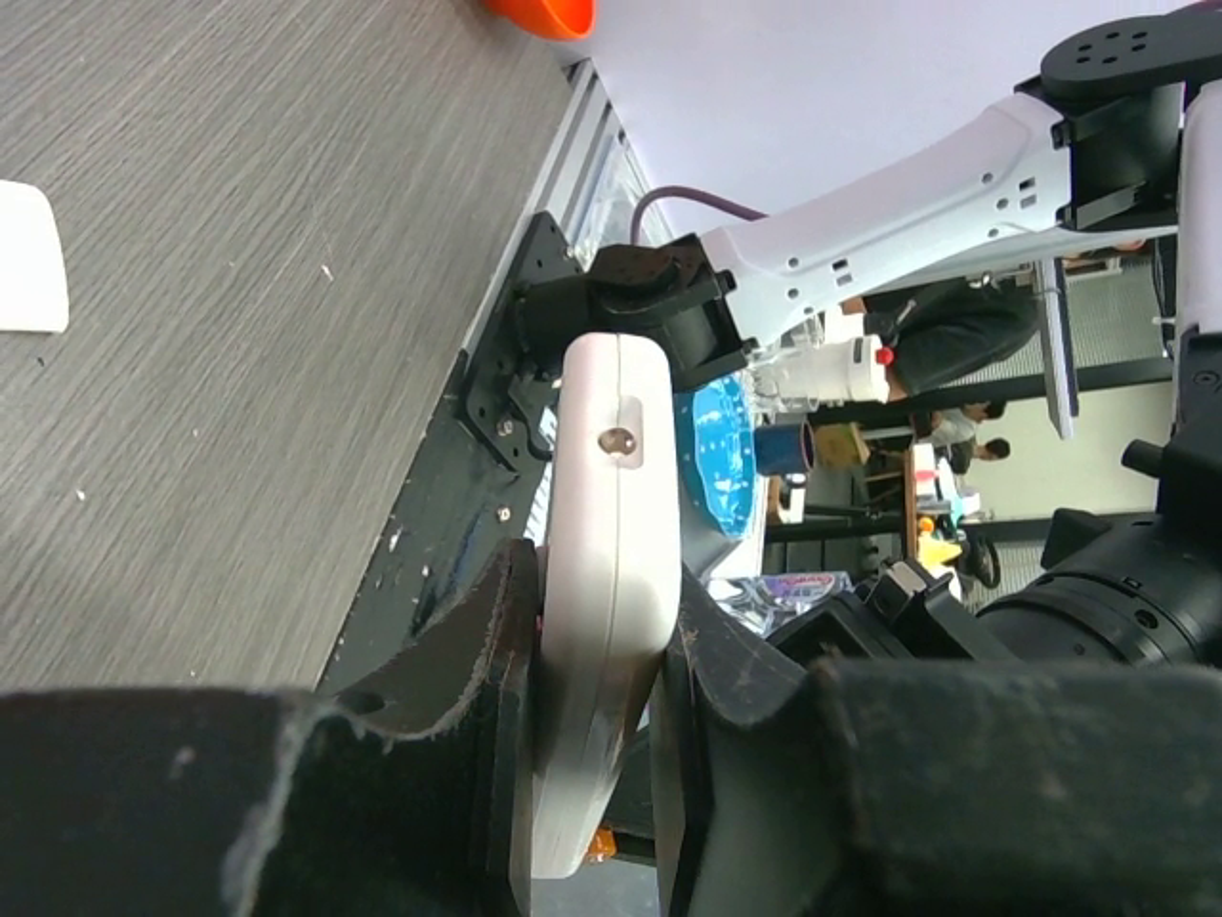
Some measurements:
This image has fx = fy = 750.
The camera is 0.280 metres above the table.
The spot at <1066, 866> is 0.280 metres above the table.
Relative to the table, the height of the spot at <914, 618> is 0.256 metres.
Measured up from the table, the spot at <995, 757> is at 0.278 metres.
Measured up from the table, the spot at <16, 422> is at 0.000 metres.
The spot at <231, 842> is 0.248 metres above the table.
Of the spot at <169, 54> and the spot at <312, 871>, the spot at <169, 54> is lower.
